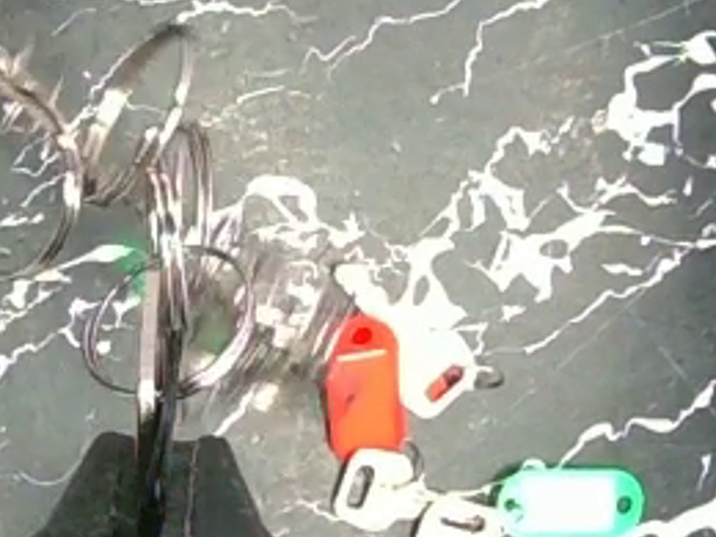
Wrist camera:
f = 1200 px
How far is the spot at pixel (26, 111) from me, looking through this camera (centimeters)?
32.8
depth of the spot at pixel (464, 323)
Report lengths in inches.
14.3
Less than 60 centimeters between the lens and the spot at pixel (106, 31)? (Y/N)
Y
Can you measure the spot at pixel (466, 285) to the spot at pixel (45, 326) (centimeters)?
12.5
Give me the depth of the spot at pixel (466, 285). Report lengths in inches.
14.3
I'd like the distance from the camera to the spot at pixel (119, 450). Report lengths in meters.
0.131
